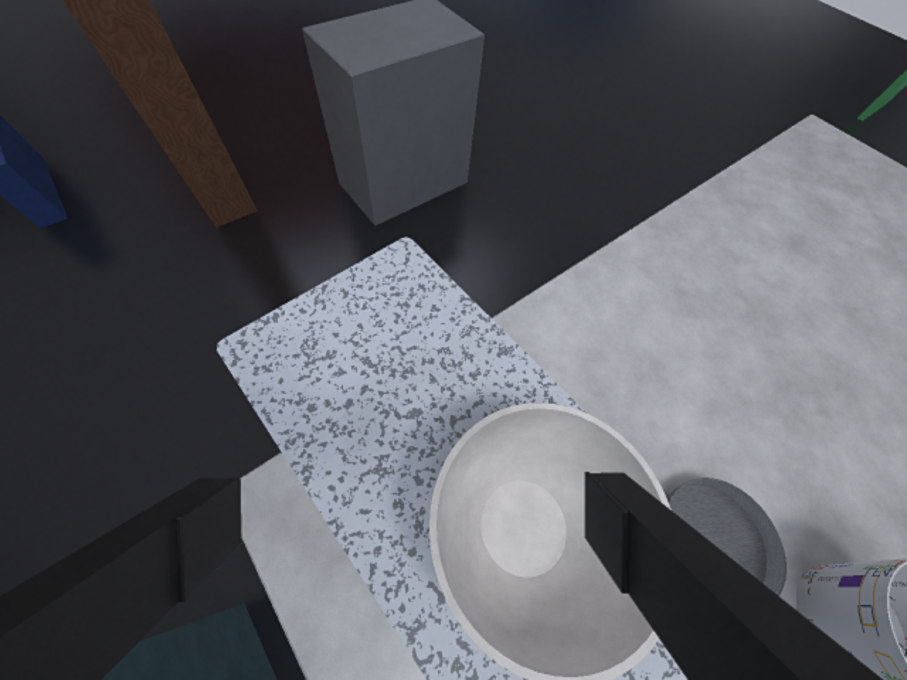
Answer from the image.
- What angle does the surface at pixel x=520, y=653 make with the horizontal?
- roughly 79°
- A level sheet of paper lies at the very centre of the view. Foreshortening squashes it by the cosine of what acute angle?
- roughly 28°
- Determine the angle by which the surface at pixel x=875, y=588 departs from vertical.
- roughly 6°
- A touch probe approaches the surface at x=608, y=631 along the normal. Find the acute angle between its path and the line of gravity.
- roughly 72°
